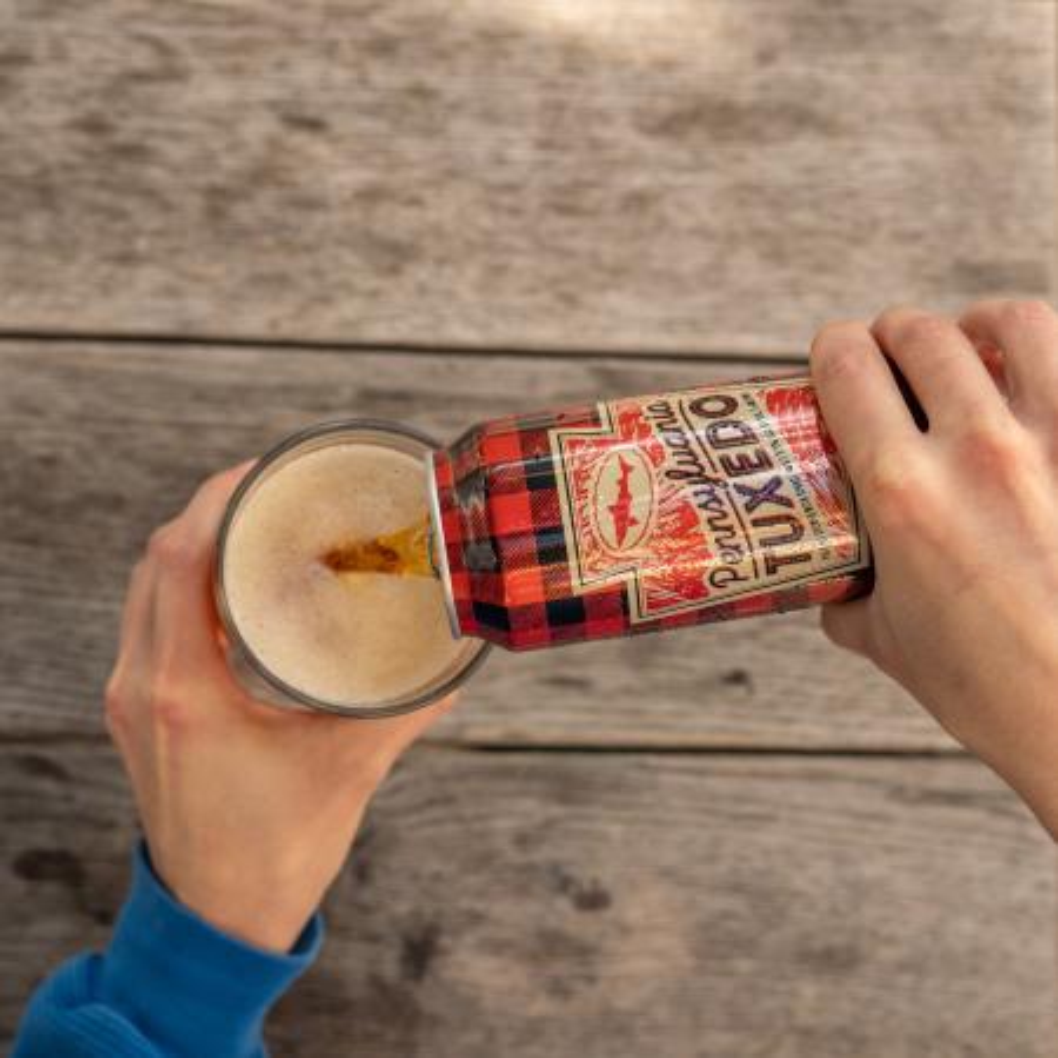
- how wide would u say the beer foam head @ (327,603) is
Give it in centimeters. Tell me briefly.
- Something like 8 cm.
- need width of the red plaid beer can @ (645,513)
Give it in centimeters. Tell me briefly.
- About 6 cm across.
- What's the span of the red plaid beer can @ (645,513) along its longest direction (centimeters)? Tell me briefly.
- around 12 cm
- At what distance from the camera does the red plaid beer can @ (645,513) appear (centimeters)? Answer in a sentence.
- It's about 53 cm away.
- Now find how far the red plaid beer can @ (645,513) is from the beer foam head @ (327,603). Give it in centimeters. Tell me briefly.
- About 12 cm apart.
